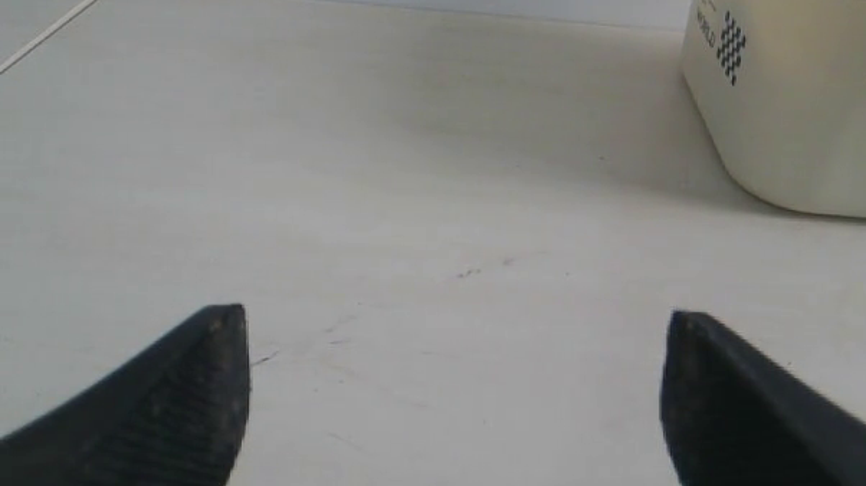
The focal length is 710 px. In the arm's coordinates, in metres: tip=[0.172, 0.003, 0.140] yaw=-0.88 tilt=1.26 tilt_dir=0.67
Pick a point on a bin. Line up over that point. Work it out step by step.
Bin: pixel (806, 101)
Going straight down, the gripper lands: below the picture
Gap right in the picture ≈ 0.195 m
Gap up in the picture ≈ 0.255 m
Picture right, in the arm's axes = (cos(yaw), sin(yaw)) = (cos(-0.88), sin(-0.88)) = (0.637, -0.771)
Picture up, in the arm's axes = (-sin(yaw), cos(yaw)) = (0.771, 0.637)
Move = gap right × picture right + gap up × picture up = 0.195 × (0.637, -0.771) + 0.255 × (0.771, 0.637) = (0.321, 0.012) m
Target = tip + move = (0.172, 0.003) + (0.321, 0.012) = (0.493, 0.015) m
Length of the move = √(0.321² + 0.012²) = 0.321 m
Already lined up (within 0.02 m)? 0.321 ≥ 0.02, so no
